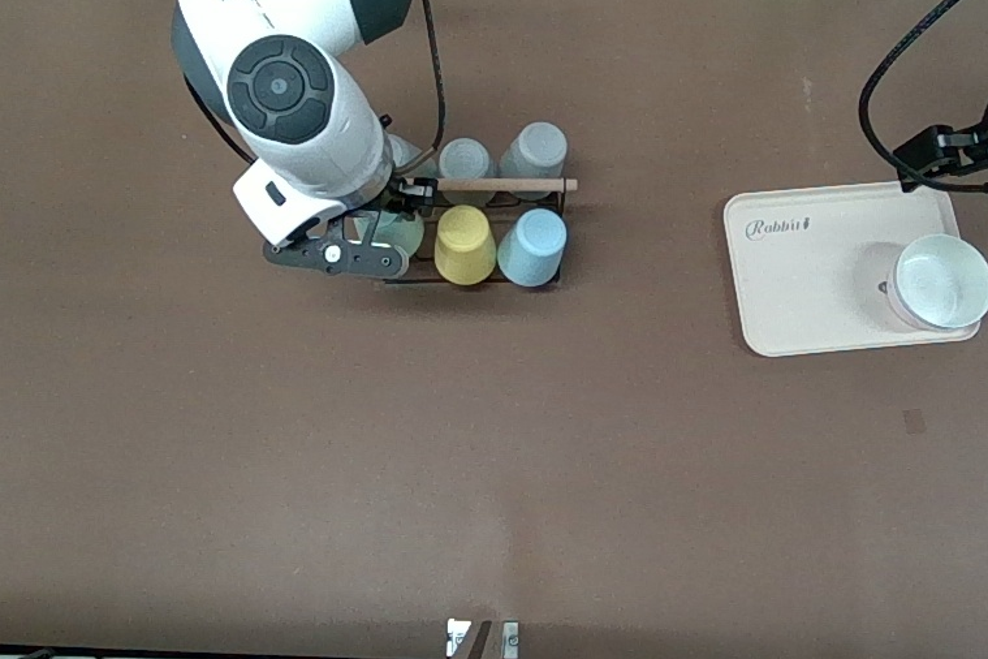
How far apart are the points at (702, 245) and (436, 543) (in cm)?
50.6
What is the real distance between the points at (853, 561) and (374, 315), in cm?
64.8
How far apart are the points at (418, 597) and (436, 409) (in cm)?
21.6
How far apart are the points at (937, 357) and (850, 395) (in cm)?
12.5
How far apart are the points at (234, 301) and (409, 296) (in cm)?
22.5
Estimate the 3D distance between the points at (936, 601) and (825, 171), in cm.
54.5
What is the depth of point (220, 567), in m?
0.995
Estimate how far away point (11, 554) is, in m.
0.998
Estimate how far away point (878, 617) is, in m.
0.974
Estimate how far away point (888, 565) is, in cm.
98.9
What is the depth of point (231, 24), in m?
0.565
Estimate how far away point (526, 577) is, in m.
0.988
